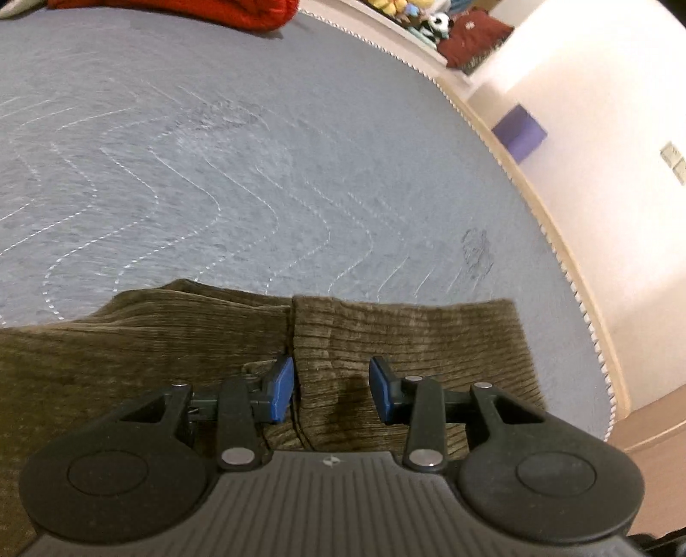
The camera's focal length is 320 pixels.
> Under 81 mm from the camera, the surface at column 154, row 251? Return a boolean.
false
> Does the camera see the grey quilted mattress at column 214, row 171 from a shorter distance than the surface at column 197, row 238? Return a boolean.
false
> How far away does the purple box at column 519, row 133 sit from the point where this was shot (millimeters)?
~1081 mm
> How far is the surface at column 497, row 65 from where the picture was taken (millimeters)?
~1134 mm
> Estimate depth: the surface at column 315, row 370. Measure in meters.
~0.148 m
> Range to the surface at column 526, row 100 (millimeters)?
~1174 mm
